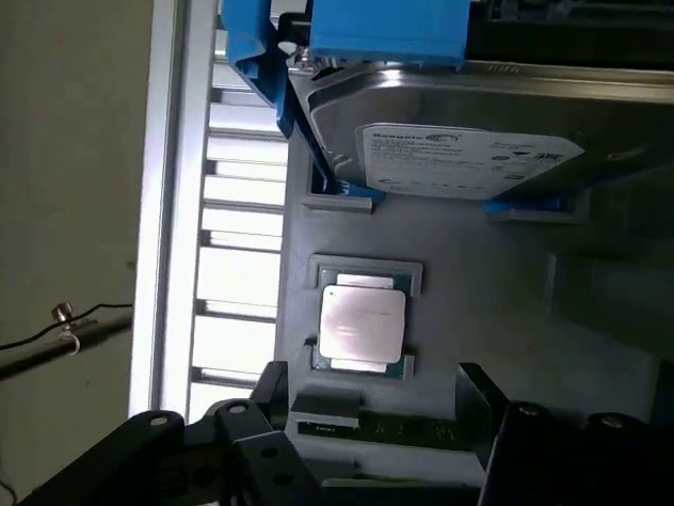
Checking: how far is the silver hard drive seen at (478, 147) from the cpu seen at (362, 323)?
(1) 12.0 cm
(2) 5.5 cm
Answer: (1)
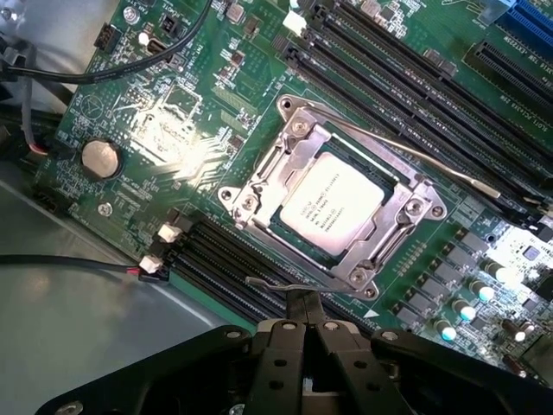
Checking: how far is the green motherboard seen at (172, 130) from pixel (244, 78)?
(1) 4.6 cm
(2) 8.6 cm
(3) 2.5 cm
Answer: (1)
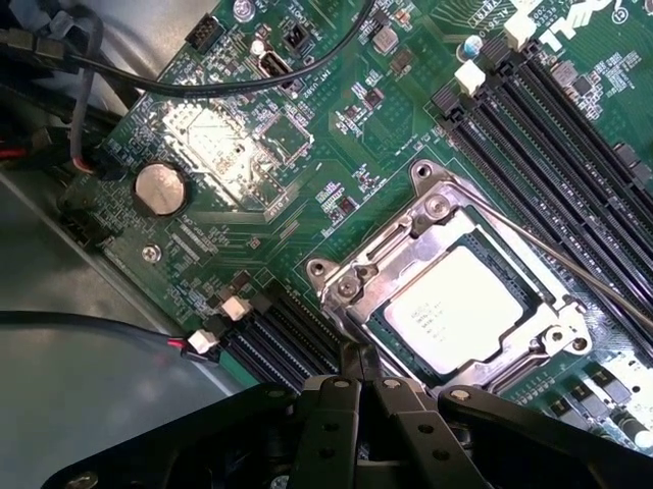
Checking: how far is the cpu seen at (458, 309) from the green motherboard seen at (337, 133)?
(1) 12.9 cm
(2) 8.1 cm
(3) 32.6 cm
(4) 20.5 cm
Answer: (2)
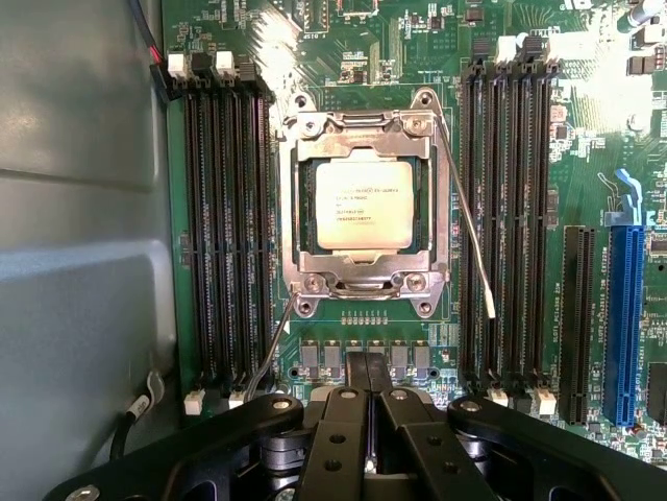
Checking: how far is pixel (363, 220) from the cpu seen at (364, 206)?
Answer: 0.6 cm
